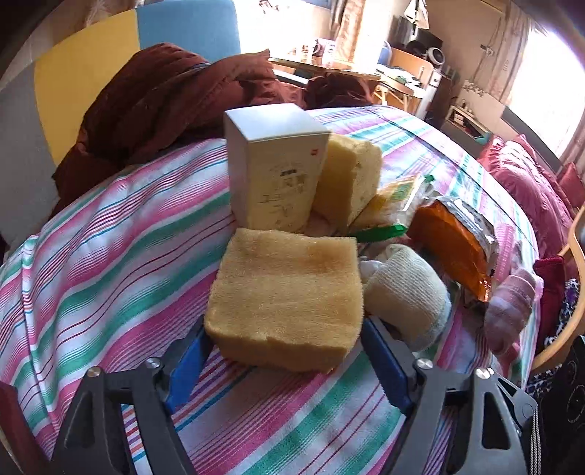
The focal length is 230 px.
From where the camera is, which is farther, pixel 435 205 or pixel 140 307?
pixel 435 205

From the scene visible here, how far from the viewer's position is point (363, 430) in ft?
0.35

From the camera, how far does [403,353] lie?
0.251 feet

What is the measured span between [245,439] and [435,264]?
0.719ft

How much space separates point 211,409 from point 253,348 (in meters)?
0.06

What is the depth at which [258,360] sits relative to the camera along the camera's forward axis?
11.4 cm

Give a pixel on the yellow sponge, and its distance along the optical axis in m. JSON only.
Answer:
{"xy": [289, 296], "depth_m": 0.101}

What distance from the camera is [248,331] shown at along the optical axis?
0.09 m

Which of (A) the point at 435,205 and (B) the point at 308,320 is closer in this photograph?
(B) the point at 308,320

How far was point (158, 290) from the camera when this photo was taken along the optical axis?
0.14 metres

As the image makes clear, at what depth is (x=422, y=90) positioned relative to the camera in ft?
3.80

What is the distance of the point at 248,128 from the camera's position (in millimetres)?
106

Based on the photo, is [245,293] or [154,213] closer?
[245,293]

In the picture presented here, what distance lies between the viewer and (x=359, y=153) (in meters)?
0.14

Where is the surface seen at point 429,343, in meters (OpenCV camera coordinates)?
(0.101, 0.063, 0.128)

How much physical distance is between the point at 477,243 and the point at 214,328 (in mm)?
207

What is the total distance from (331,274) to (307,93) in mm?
477

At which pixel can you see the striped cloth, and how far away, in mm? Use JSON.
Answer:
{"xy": [109, 263], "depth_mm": 147}

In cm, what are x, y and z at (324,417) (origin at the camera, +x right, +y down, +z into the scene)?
(2.3, 10.1, 11.2)
